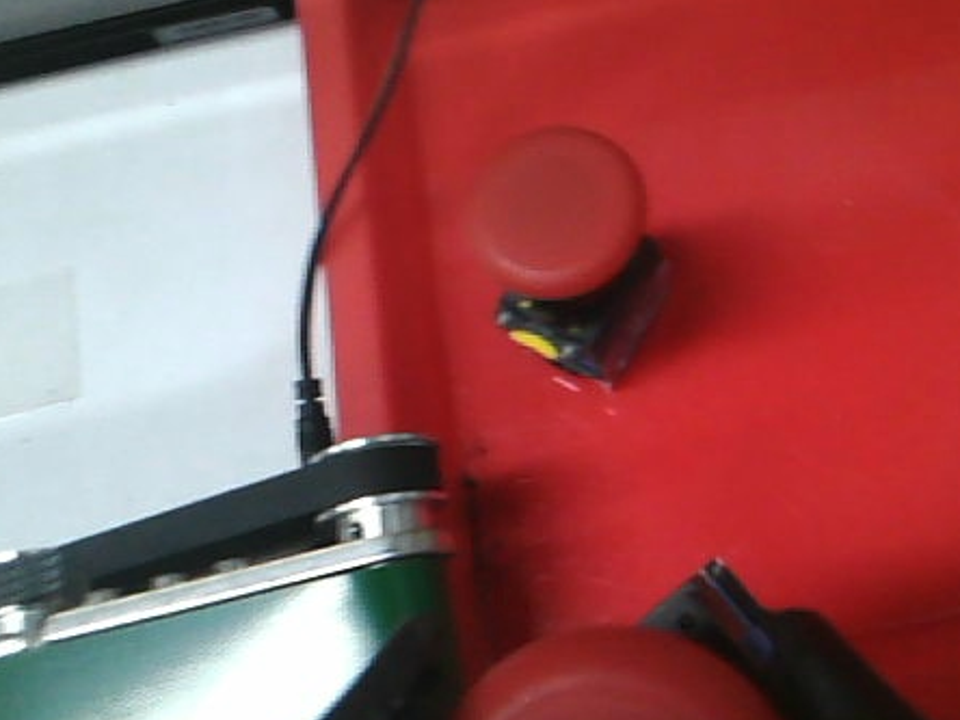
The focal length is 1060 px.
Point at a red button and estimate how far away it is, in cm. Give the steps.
Position in the image: (561, 193)
Edge pixels: (472, 214), (645, 214)
Apparent size = 645 − 472 = 173 px
True size ≈ 3.7 cm
Depth = focal length × true size ÷ apparent size = 1060 × 3.7 ÷ 173 = 22.7 cm
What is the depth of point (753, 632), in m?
0.105
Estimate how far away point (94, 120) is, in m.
0.333
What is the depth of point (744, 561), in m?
0.273
